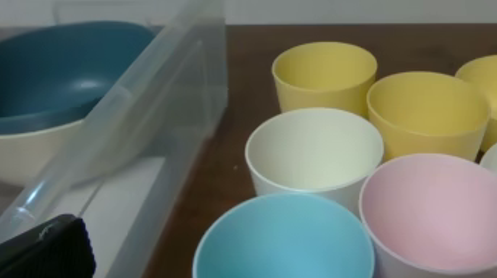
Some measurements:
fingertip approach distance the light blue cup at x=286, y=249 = 12 centimeters
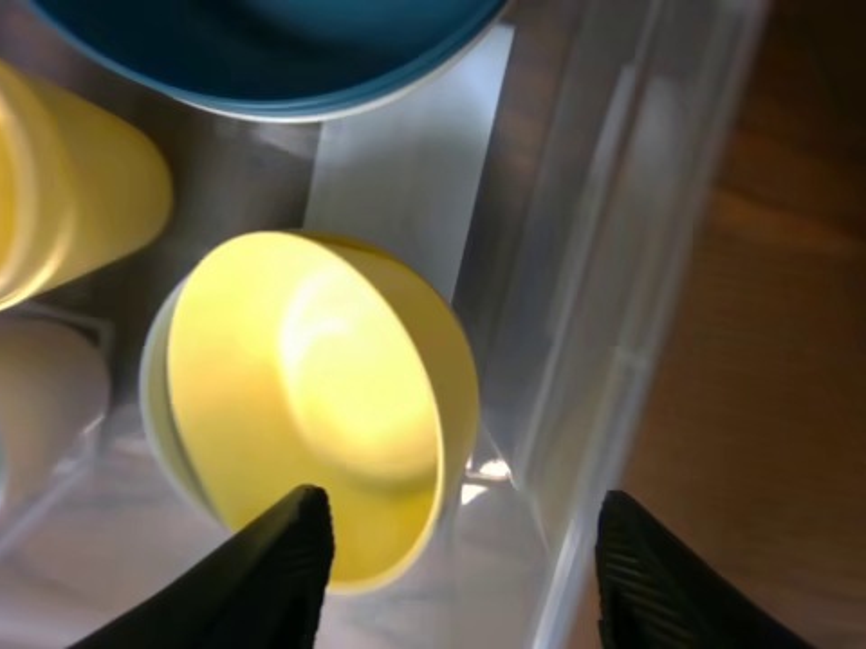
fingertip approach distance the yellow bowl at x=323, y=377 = 14 centimeters
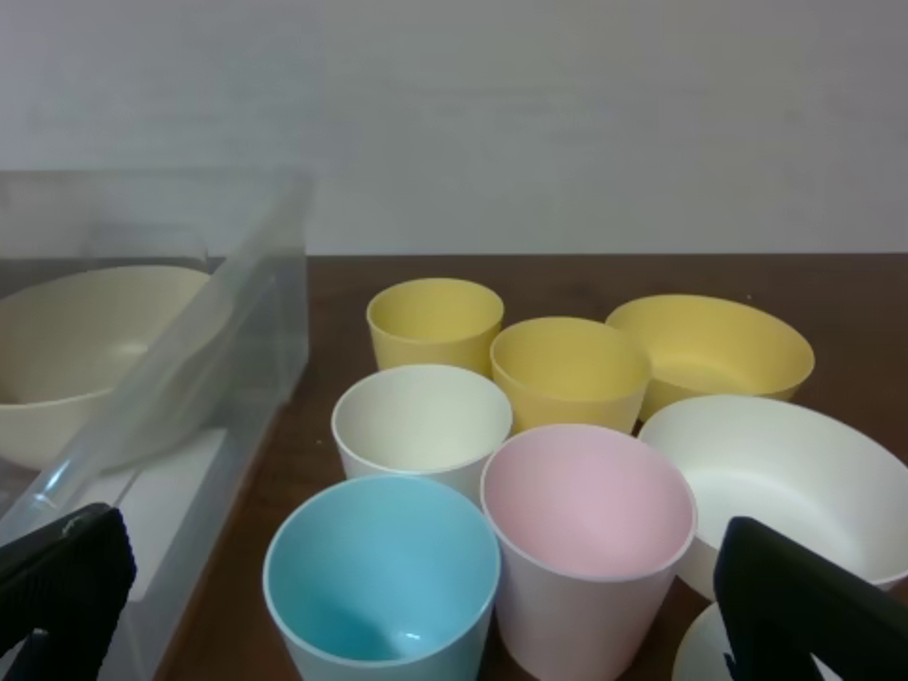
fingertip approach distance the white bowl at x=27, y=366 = 28 centimeters
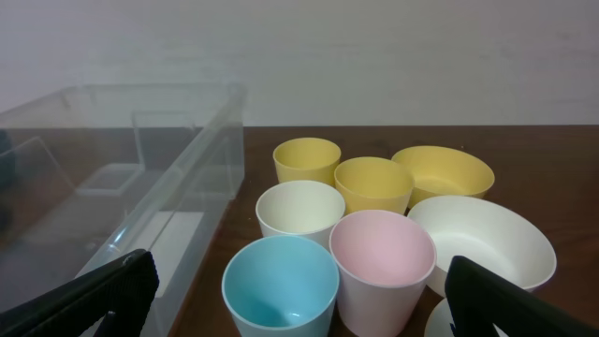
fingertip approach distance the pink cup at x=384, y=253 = 14 centimeters
